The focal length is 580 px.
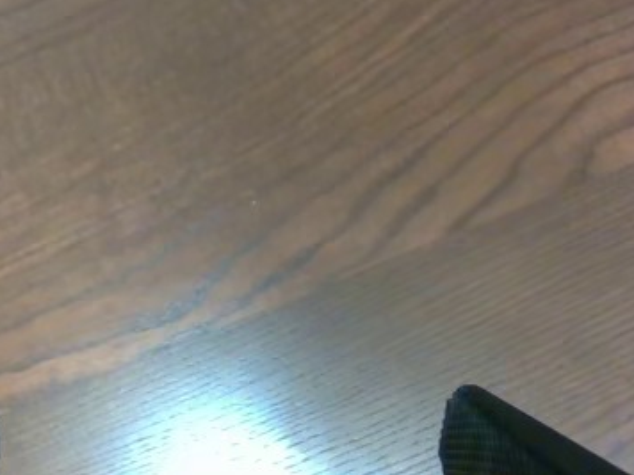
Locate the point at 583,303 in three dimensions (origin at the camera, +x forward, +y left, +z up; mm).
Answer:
(345, -142, -35)

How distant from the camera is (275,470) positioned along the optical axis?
0.34 m

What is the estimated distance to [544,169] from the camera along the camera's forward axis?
13.28 inches

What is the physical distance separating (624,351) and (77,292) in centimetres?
30.9

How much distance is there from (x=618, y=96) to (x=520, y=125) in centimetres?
5.2

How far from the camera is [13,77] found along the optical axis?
1.036 feet

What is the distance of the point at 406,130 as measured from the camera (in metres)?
0.33

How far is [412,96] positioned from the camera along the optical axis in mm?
330

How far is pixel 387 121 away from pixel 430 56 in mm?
42

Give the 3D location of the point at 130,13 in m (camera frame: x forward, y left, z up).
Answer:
(0.317, 0.107, 0.130)

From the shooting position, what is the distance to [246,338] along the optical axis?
33.6 cm

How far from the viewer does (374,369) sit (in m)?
0.34

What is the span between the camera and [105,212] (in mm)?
326

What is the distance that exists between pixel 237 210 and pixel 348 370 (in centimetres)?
11.1

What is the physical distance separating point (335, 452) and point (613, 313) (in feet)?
0.56

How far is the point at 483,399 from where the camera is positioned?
91 millimetres

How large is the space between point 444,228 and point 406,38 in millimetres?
107

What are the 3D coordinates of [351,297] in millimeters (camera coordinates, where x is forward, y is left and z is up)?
(338, -18, -34)
